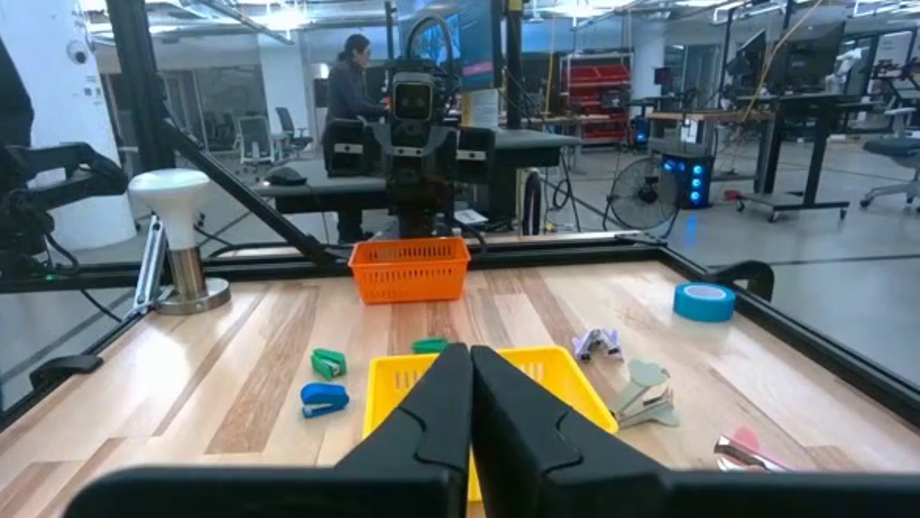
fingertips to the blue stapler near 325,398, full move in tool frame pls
left 91 mm, down 186 mm, forward 264 mm
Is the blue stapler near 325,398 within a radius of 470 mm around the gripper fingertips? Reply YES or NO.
YES
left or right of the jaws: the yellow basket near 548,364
right
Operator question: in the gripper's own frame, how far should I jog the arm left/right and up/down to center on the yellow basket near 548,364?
right 87 mm, down 143 mm
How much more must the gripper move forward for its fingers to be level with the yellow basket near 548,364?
247 mm
